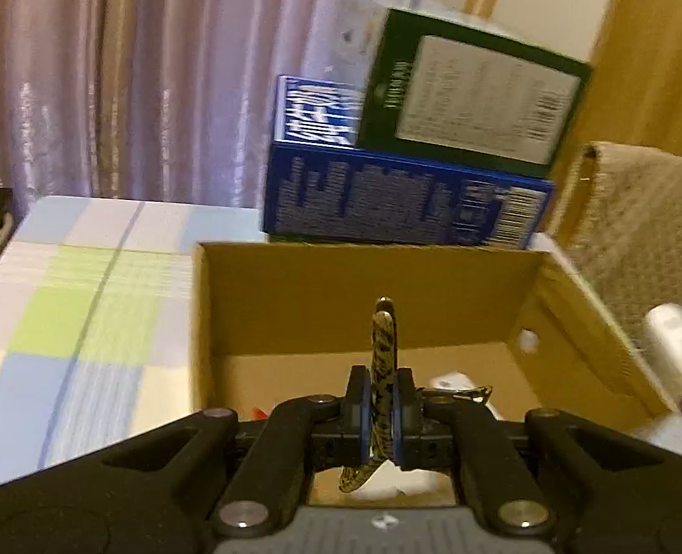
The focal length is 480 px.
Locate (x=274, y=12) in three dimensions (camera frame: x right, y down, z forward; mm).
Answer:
(-199, -730, 1174)

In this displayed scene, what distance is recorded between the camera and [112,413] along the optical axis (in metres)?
0.362

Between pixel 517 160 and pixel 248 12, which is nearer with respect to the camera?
pixel 517 160

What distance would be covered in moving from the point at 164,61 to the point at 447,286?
1.142 metres

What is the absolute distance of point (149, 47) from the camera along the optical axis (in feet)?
3.790

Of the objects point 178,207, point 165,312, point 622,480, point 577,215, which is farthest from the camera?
point 577,215

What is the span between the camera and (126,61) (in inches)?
44.69

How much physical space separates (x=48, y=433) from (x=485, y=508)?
0.389 metres

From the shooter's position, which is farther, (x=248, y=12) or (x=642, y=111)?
(x=248, y=12)

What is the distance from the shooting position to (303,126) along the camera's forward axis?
16.61 inches

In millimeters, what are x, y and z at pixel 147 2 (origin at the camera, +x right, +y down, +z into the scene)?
(-547, -737, 1070)

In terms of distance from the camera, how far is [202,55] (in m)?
1.216

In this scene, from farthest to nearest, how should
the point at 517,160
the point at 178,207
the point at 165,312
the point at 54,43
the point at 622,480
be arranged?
the point at 54,43 → the point at 178,207 → the point at 165,312 → the point at 517,160 → the point at 622,480

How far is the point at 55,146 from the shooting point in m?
1.289

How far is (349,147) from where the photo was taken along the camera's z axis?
400 millimetres

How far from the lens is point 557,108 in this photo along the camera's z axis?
15.14 inches

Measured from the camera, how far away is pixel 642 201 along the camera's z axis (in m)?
0.680

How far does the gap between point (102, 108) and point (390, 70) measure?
118.0 cm

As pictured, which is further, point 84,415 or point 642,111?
point 642,111

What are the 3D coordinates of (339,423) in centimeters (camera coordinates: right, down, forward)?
(-0.1, 3.2, 10.3)

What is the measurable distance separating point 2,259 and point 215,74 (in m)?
0.974

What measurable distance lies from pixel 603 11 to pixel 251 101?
103.4 cm

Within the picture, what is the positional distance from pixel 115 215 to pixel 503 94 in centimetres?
48.8
